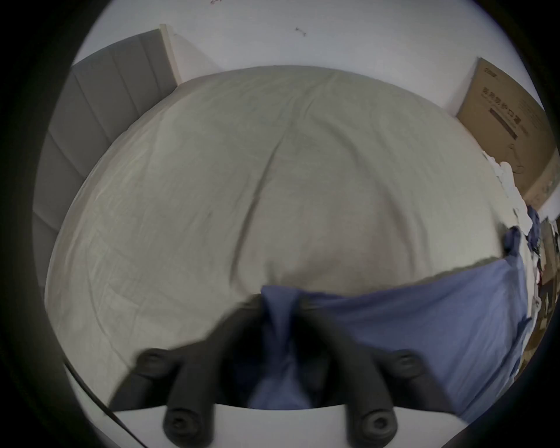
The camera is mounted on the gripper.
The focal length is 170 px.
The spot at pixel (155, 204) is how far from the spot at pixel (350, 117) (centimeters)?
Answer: 30.3
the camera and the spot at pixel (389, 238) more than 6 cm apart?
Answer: yes
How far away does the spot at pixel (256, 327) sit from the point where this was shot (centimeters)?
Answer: 7.6
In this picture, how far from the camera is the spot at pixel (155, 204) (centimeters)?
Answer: 15.2
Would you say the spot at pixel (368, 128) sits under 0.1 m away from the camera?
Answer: no
